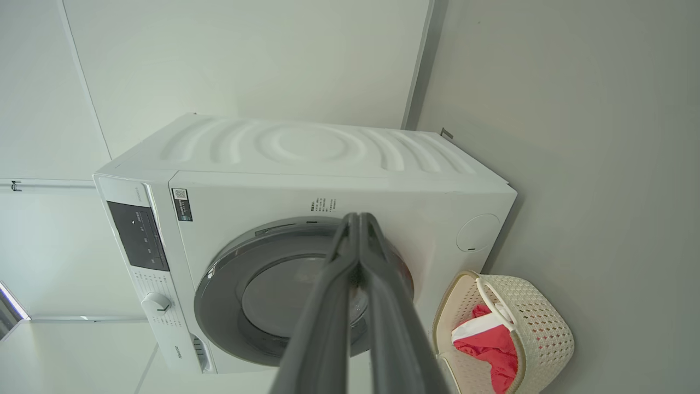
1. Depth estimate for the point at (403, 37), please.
740 millimeters.
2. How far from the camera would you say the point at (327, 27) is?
701 millimeters.
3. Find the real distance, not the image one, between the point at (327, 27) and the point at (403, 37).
212 millimeters.
